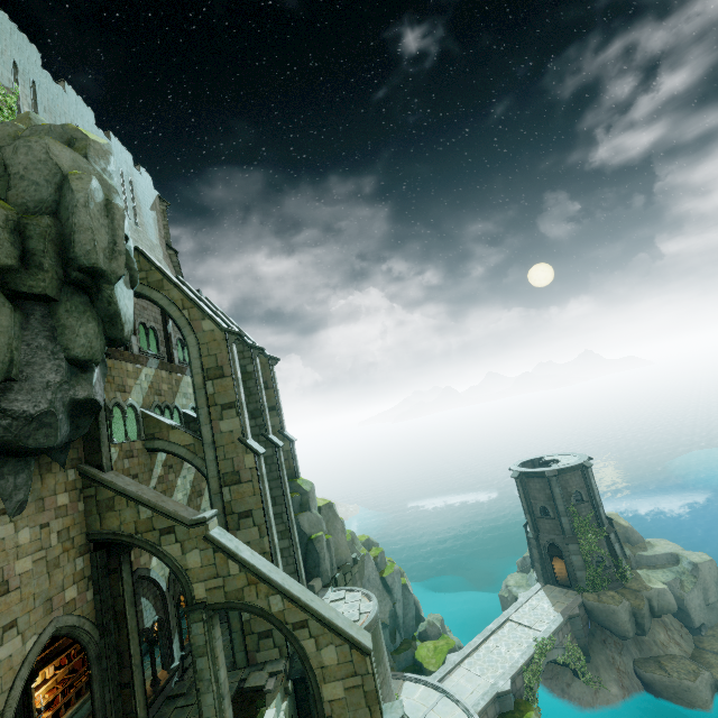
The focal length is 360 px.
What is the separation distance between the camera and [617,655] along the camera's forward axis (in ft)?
87.7

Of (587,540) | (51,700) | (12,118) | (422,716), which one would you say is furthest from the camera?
(587,540)

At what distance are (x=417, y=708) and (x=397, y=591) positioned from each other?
7.62 metres

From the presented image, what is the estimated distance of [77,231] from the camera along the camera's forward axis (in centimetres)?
1173

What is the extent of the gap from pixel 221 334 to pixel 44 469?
901 centimetres

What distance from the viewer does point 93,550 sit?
533 inches

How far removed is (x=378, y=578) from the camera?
28.6 metres

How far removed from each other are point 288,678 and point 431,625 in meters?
18.3

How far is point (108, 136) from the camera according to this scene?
23812 mm

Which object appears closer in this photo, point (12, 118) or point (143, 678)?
point (143, 678)

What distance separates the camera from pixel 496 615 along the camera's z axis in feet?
135

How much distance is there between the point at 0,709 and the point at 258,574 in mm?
6967

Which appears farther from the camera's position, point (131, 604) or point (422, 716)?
point (422, 716)

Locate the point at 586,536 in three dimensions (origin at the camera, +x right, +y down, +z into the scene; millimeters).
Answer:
(19182, 15014, 30312)

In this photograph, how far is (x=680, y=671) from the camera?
80.2 feet

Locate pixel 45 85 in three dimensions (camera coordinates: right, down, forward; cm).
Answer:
(-1623, -1414, 1858)

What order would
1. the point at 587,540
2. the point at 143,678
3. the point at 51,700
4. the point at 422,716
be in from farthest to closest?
the point at 587,540
the point at 422,716
the point at 51,700
the point at 143,678

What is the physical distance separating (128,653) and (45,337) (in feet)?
38.0

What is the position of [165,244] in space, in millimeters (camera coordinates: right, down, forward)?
(-15313, -9099, 28406)

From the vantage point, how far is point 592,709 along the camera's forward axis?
24859 mm

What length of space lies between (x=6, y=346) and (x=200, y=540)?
8840 millimetres

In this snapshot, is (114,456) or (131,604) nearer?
(131,604)

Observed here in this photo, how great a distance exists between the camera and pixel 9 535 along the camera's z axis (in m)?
10.7
